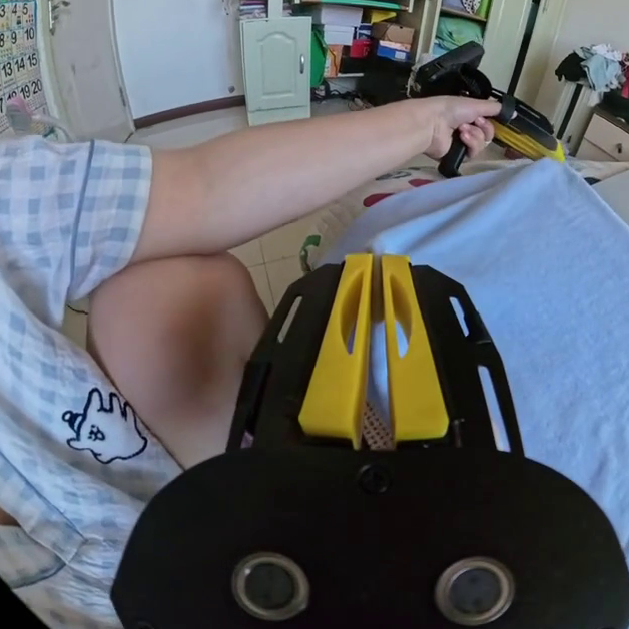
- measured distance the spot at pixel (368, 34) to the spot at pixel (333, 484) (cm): 245
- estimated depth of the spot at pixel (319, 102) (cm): 193
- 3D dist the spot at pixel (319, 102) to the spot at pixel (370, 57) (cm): 58
